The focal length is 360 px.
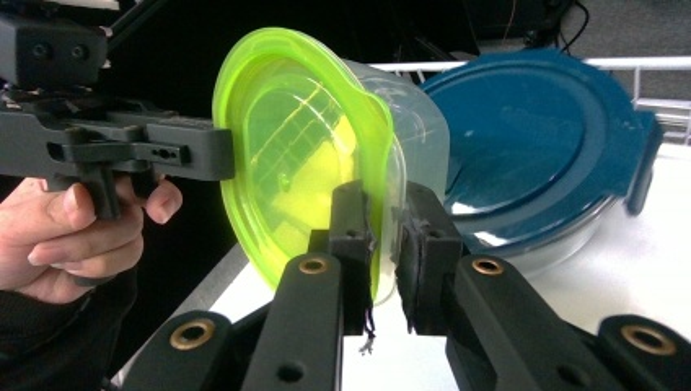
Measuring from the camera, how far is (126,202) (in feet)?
0.685

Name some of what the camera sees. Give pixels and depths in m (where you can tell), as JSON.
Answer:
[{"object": "green lid", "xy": [294, 139]}, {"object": "blue lid", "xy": [528, 139], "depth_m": 0.182}]

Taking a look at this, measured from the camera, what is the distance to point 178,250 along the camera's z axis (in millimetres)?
1326

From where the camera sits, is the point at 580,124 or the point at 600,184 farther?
the point at 580,124

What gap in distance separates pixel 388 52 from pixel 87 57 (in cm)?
167.9

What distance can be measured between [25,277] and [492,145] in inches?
11.10

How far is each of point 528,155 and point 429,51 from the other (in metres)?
1.661

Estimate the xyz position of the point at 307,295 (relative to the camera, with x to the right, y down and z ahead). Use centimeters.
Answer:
(-0.6, 1.7, 6.0)

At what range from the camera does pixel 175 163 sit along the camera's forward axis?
0.157 m

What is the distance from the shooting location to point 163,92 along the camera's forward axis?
1.058m

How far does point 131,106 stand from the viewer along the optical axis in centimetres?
20.7

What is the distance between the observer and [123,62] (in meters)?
0.962

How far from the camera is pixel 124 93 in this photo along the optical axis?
38.97 inches

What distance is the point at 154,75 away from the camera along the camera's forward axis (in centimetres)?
102.7

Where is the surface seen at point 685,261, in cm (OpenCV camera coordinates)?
(18.3, 3.6, 18.9)

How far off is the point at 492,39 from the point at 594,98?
6.424 feet

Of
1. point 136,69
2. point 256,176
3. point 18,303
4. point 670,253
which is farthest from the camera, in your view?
point 136,69

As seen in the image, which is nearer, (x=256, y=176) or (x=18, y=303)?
(x=256, y=176)
